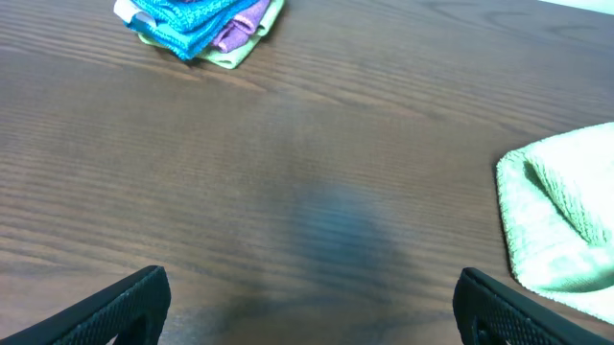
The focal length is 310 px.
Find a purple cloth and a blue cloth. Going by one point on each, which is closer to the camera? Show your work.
Purple cloth: at (233, 36), depth ≈ 29.5 cm
Blue cloth: at (186, 42), depth ≈ 26.0 cm
Comparison: 26.0 < 29.5
Answer: blue cloth
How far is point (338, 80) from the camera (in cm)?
31.9
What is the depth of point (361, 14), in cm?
40.5
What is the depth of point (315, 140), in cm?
26.8
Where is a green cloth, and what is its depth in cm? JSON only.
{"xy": [554, 173], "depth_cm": 25.8}
